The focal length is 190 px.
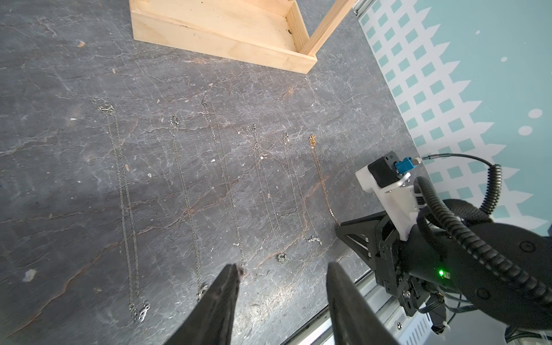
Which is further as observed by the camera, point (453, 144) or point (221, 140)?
point (453, 144)

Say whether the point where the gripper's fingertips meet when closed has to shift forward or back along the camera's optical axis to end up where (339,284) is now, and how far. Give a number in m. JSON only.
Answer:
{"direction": "back", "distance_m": 0.017}

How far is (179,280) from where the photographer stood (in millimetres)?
194

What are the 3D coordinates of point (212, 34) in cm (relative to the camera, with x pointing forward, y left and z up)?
(27.4, 9.4, 17.7)

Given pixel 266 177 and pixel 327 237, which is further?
pixel 327 237

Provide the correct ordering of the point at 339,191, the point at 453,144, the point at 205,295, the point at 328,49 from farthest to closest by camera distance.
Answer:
the point at 453,144 > the point at 328,49 > the point at 339,191 > the point at 205,295

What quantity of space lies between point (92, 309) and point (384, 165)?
30.9 centimetres

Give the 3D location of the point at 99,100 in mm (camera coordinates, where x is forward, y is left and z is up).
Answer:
(208, 194, 68)

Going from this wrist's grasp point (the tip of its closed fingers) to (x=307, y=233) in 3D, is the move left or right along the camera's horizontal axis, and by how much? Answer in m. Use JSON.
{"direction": "right", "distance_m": 0.043}

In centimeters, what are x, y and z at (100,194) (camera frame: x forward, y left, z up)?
(18.5, 17.1, -2.4)

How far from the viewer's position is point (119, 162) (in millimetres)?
200

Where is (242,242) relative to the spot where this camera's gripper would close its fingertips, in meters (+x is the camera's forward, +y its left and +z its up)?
(0.141, 0.045, -0.036)

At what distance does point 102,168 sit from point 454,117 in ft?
2.61

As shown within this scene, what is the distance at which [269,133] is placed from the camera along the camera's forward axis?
1.029 ft

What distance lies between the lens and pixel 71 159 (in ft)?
0.60

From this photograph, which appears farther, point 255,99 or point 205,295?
point 255,99

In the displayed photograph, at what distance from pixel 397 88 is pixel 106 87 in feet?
2.58

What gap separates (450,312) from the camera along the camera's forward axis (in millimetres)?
396

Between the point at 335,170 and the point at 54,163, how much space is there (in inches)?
14.41

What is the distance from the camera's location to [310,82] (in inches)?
16.35

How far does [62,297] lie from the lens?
6.04 inches

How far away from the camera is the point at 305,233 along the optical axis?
0.942 ft

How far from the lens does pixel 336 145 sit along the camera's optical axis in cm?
39.2

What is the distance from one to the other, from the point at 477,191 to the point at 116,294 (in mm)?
796

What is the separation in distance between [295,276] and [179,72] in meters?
0.31

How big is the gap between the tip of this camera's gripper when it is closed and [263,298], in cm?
16.4

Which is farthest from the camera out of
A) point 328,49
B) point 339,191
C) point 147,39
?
point 328,49
